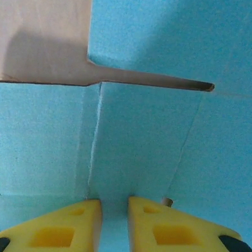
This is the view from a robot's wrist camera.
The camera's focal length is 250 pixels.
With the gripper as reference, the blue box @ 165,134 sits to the right.
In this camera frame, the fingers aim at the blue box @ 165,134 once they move up.
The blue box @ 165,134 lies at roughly 3.0 inches from the camera.
